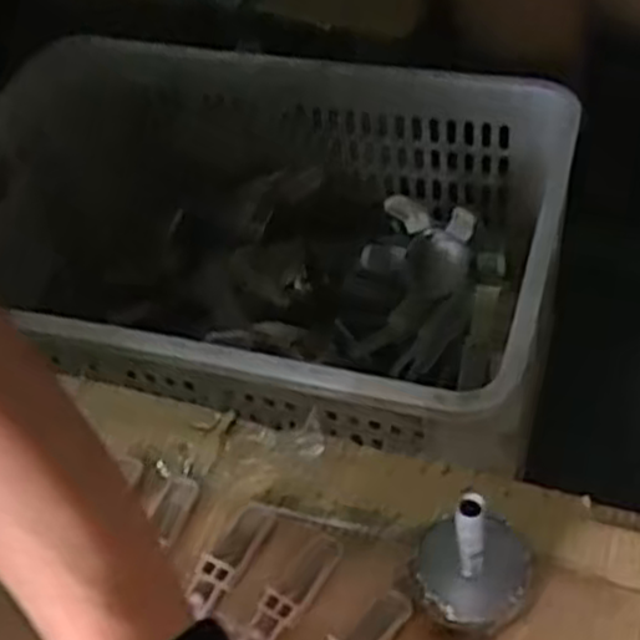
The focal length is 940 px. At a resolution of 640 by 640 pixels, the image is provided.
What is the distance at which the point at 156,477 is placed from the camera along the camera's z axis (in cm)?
58.9

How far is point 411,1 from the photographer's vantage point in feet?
3.84

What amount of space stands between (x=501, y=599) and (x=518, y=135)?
50.5cm

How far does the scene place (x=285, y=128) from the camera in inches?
36.10

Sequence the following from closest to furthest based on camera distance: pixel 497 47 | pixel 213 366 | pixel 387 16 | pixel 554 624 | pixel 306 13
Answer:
pixel 554 624
pixel 213 366
pixel 497 47
pixel 387 16
pixel 306 13

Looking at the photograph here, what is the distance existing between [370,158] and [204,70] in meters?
0.18

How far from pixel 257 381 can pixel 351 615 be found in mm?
204

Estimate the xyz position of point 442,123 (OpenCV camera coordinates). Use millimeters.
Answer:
(114, -183, 864)

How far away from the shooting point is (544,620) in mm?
494

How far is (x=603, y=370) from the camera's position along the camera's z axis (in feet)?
2.87

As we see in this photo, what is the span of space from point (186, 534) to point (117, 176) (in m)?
0.59

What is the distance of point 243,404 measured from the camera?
28.19 inches

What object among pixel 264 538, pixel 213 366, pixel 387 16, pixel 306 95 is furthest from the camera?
pixel 387 16

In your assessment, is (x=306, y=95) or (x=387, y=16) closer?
(x=306, y=95)

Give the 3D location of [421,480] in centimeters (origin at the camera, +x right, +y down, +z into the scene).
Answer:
(6.1, 9.5, 55.7)

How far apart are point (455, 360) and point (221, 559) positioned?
0.982ft

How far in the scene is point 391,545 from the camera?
1.748 ft

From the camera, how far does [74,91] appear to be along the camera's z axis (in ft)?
3.35

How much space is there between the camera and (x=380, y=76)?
84.6 cm

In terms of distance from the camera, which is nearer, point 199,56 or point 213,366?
point 213,366

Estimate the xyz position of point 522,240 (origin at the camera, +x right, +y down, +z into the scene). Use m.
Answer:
(0.207, -0.081, 0.943)

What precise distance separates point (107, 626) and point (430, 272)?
51.1 cm

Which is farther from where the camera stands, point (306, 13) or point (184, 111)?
point (306, 13)
